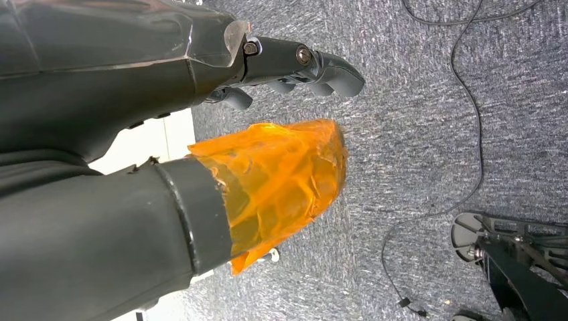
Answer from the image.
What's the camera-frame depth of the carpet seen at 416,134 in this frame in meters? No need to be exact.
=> The camera is 0.61m from the carpet seen at 416,134.
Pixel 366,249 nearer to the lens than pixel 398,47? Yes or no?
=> no
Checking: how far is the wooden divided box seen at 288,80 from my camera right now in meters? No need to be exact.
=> No wooden divided box in view, so I can't say.
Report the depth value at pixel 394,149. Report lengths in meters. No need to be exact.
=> Its depth is about 0.65m.
